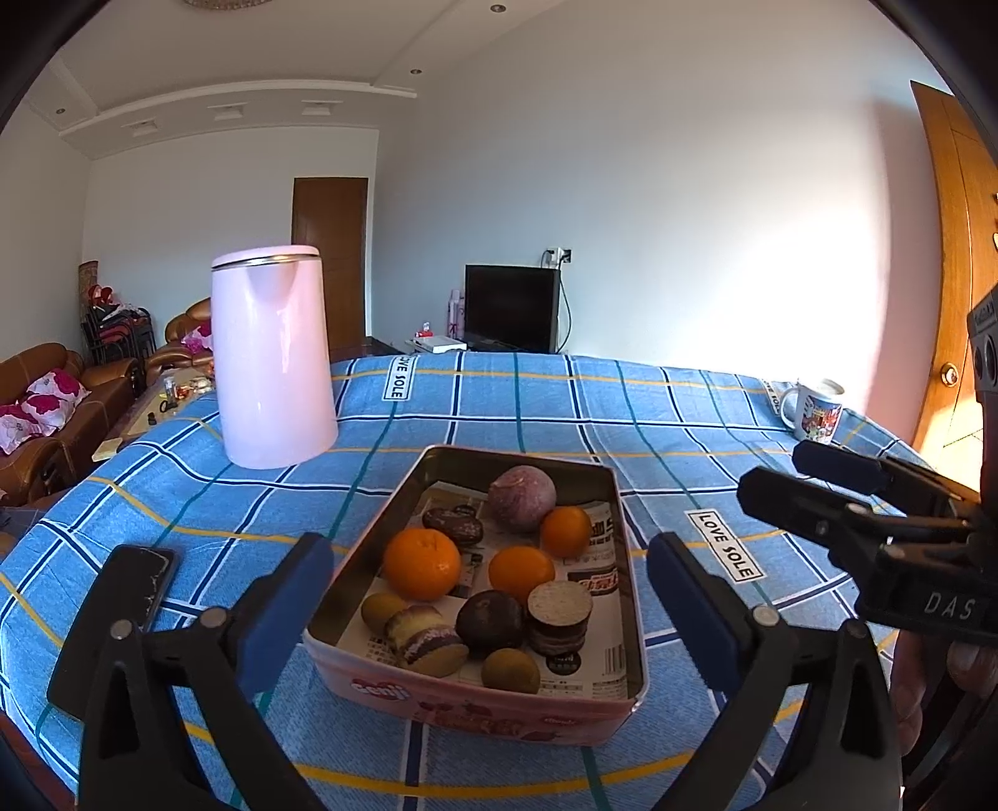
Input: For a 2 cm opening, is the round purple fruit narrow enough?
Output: no
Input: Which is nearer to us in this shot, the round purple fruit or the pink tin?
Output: the pink tin
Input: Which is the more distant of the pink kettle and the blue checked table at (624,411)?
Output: the blue checked table
